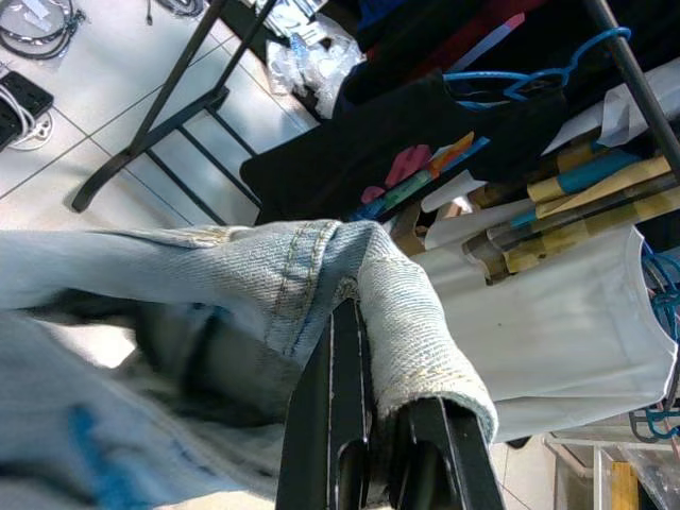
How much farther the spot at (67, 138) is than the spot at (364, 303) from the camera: 31.3 inches.
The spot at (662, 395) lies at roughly 25.5 inches from the camera.
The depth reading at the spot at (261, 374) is 5.3 inches.
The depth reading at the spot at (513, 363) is 31.3 inches.
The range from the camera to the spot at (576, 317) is 28.1 inches.
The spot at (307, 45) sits 54.4 inches from the camera.
